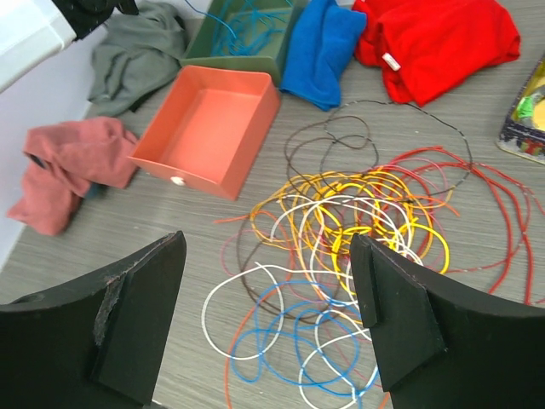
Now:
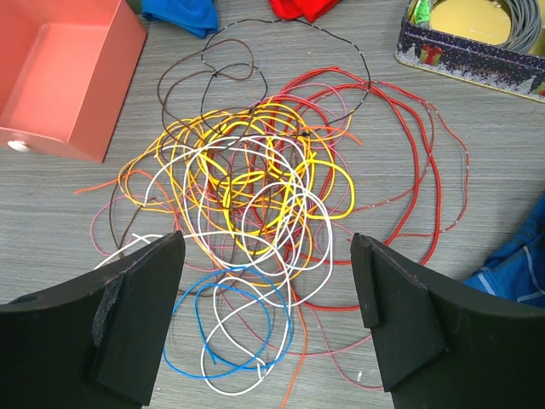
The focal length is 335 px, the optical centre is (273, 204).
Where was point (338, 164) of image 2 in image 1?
[436, 230]
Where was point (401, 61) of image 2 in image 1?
[502, 148]
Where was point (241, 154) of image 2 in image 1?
[351, 210]
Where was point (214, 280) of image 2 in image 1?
[317, 311]
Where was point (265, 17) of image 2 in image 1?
[380, 99]
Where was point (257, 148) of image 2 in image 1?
[365, 207]
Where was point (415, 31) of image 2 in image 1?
[518, 128]
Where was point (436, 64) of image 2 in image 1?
[536, 154]
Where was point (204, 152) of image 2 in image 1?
[321, 205]
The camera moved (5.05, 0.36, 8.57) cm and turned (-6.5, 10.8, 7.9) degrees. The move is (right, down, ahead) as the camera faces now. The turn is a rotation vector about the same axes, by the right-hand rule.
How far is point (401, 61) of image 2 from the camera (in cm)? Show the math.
Same point in image 1: (502, 148)
Lens distortion: small
Corrected for the turn = (502, 148) rotated by (6.5, -10.8, -7.9) degrees = (413, 91)
Shift in y = 91 - 61 = 30 px
Pixels from centre = 91 - 204 = -113 px
Depth = (focal length * move down - pixels from centre * move ahead) / shift = (335 * 0.36 - (-113) * 8.57) / 30 = (120.6 - (-968.41)) / 30 = 1089.01 / 30 = 36.3 cm
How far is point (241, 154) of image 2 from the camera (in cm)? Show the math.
Same point in image 1: (351, 210)
Lens distortion: small
Corrected for the turn = (351, 210) rotated by (6.5, -10.8, -7.9) degrees = (284, 166)
Shift in x = 284 - 241 = 43 px
Pixels from centre = 284 - 273 = 11 px
Depth = (focal length * move right - pixels from centre * move ahead) / shift = (335 * 5.05 - 11 * 8.57) / 43 = (1691.75 - 94.27) / 43 = 1597.48 / 43 = 37.2 cm
